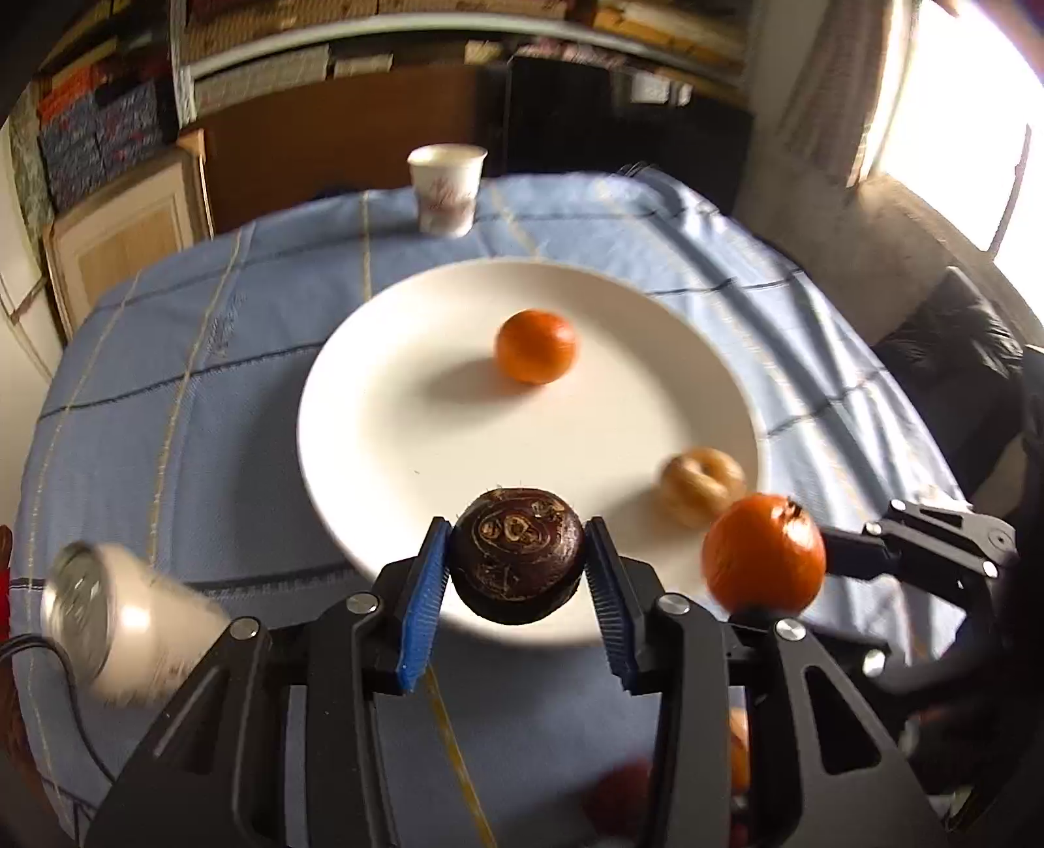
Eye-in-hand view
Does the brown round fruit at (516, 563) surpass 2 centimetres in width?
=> Yes
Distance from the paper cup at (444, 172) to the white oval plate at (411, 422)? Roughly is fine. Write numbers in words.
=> Twenty-four centimetres
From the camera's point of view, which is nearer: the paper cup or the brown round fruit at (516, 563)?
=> The brown round fruit
